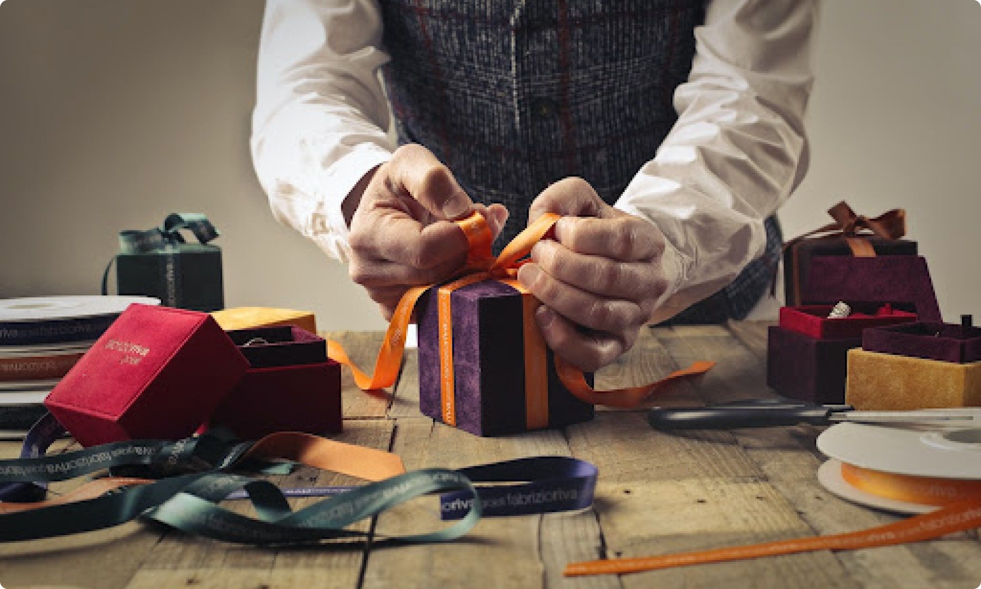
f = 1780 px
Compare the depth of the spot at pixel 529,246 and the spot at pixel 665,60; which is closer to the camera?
the spot at pixel 529,246

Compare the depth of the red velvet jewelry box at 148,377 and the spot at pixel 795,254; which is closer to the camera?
the red velvet jewelry box at 148,377

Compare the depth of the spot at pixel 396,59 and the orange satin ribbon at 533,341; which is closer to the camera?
the orange satin ribbon at 533,341

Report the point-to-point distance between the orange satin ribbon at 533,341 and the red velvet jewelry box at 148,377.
0.8 feet

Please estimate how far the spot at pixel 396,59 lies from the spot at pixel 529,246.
1.5 feet

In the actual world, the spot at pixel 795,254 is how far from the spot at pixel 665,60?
0.7 feet

